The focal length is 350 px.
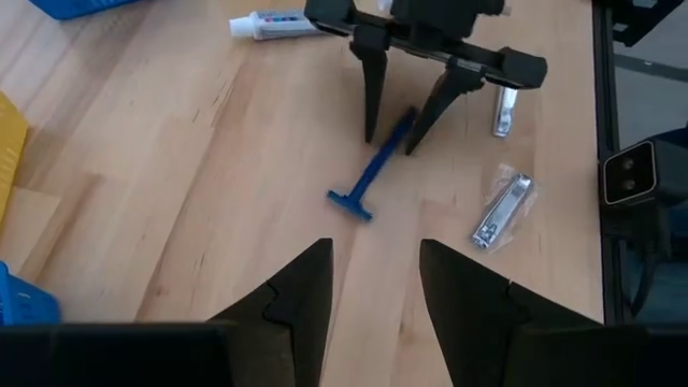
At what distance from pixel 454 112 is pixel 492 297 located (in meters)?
0.277

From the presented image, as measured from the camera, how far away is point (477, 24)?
358mm

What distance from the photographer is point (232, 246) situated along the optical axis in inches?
10.37

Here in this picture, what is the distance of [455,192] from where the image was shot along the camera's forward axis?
0.289 meters

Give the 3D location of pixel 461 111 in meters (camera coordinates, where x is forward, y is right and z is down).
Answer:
(0.318, 0.105, -0.078)

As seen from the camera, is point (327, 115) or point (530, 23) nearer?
point (327, 115)

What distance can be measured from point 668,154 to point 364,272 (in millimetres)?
237

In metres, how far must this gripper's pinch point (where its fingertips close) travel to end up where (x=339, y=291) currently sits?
0.156

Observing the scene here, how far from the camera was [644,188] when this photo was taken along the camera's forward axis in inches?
9.83

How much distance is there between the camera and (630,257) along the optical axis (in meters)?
0.271

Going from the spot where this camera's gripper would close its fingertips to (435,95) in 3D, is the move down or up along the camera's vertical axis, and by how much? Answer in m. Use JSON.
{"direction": "up", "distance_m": 0.096}

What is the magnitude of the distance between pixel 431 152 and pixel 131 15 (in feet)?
1.049

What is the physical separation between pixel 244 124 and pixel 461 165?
19.1 centimetres

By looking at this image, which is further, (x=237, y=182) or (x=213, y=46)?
(x=213, y=46)

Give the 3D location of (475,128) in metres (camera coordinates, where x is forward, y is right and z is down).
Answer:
(0.312, 0.116, -0.061)

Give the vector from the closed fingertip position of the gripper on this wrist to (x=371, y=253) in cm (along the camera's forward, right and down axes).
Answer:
(15.8, 0.9, 2.4)

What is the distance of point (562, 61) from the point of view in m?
0.346

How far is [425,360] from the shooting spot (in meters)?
0.242

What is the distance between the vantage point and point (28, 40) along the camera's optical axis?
32.2 centimetres

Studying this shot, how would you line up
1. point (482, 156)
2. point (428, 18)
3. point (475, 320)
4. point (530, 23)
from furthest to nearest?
point (530, 23), point (482, 156), point (428, 18), point (475, 320)

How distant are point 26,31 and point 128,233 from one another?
237 millimetres

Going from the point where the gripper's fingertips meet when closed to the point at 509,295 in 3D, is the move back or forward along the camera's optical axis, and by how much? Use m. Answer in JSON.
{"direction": "back", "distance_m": 0.042}

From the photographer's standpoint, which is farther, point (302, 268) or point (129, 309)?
point (129, 309)

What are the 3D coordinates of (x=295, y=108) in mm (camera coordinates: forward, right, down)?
(310, -46, -79)

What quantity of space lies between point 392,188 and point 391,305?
0.093 meters

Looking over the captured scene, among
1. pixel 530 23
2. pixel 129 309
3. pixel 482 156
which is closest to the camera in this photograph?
pixel 129 309

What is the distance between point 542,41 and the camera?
0.354 meters
